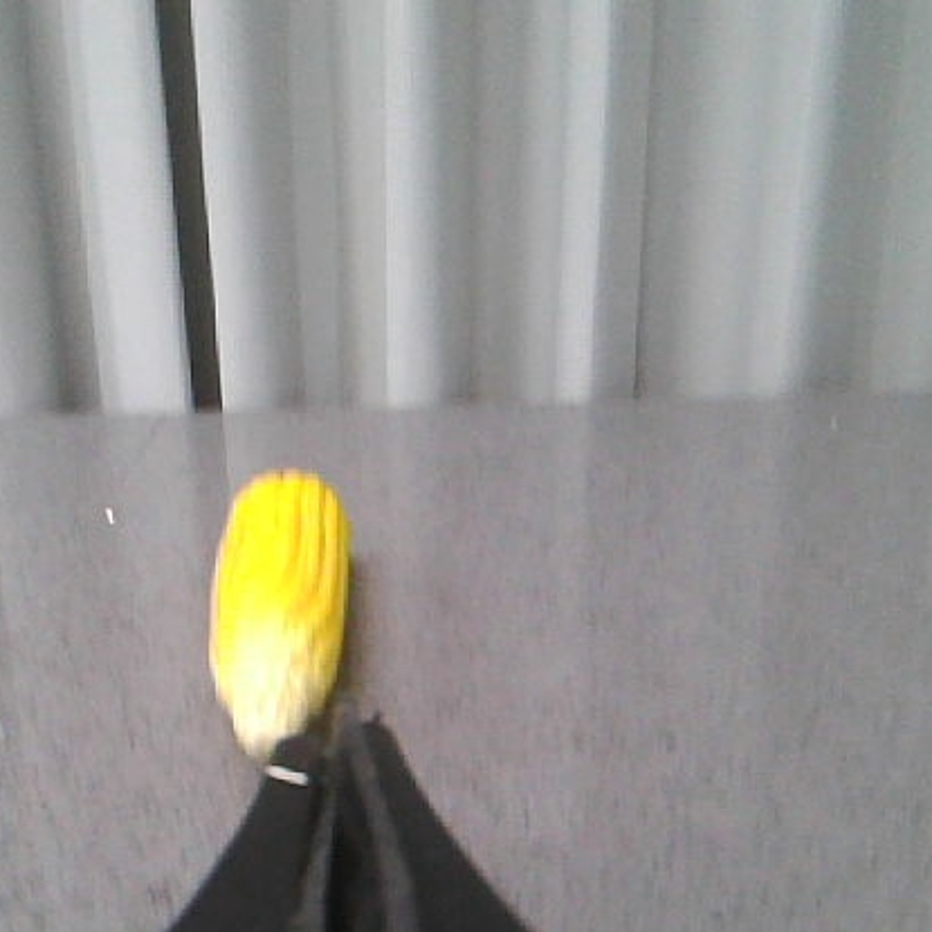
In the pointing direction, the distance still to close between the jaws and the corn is 261 millimetres.
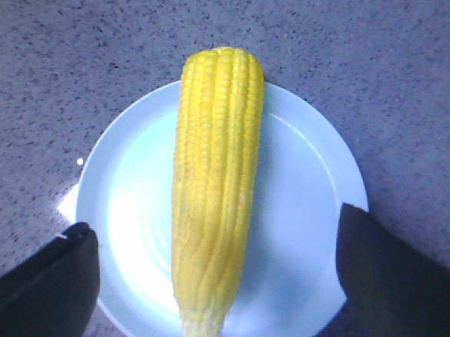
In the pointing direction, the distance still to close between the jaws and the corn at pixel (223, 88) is 114 millimetres.
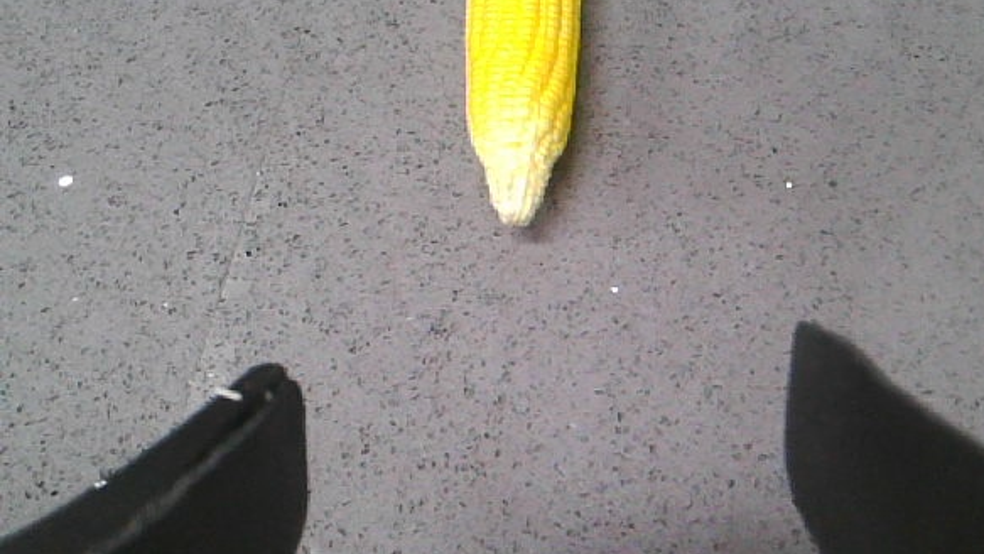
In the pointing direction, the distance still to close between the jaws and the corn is 246 millimetres.
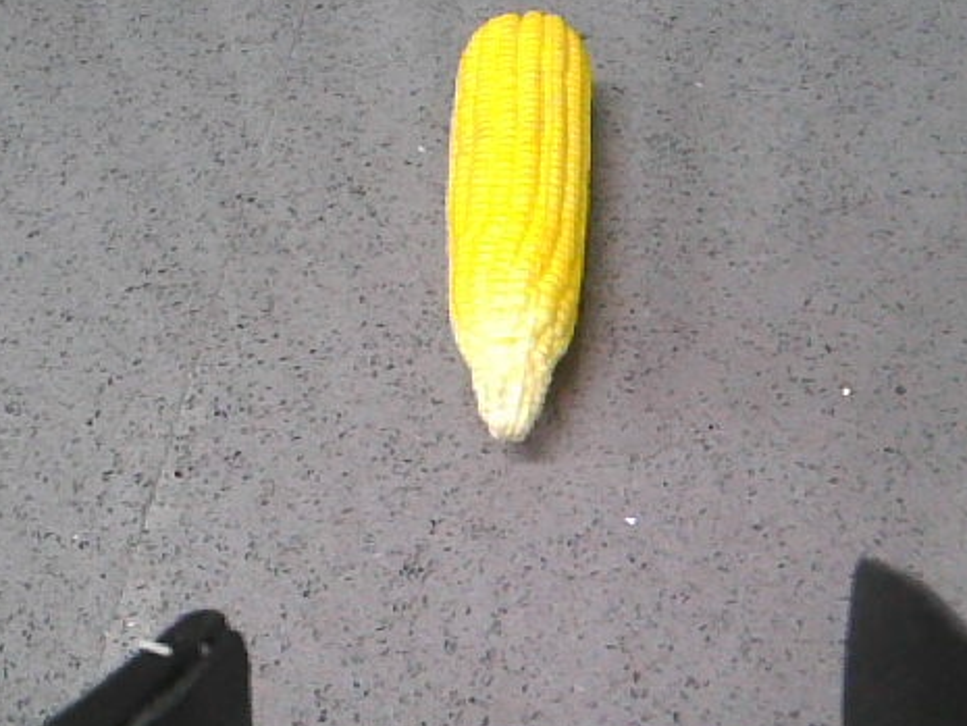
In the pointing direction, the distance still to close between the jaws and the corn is 254 millimetres.
